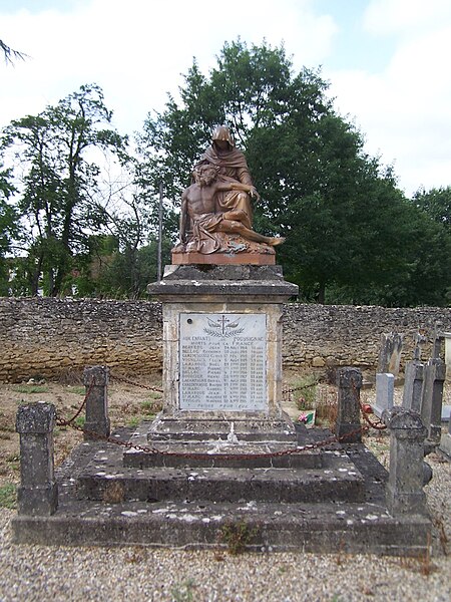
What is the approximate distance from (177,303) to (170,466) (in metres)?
1.69

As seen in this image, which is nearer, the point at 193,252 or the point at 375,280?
the point at 193,252

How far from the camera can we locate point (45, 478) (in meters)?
4.37

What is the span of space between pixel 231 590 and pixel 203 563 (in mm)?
413

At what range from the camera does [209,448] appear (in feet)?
17.0

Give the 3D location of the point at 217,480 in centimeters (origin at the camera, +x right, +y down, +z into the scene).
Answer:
(-7, 169, 471)

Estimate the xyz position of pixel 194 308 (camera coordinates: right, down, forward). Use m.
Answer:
(-0.33, 0.08, 5.42)

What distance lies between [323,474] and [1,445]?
4.94 m

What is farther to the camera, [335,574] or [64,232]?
[64,232]

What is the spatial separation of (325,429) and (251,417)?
1.97 metres

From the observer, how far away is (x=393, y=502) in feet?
14.2

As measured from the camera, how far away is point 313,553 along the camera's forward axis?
4.18 meters

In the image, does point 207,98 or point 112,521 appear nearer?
point 112,521

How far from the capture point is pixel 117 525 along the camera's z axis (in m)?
4.25

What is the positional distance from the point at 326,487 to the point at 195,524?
1301mm

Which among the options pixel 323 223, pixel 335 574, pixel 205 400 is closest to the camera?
pixel 335 574

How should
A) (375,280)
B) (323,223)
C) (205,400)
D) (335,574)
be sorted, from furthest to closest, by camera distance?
1. (375,280)
2. (323,223)
3. (205,400)
4. (335,574)

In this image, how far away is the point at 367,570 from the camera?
3.94 metres

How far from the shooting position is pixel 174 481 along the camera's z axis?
4.72m

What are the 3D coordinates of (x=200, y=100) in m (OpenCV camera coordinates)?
(-1.11, -9.04, 22.50)

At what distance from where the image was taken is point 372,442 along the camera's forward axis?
7.86 meters

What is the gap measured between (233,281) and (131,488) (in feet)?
7.61

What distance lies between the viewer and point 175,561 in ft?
13.2
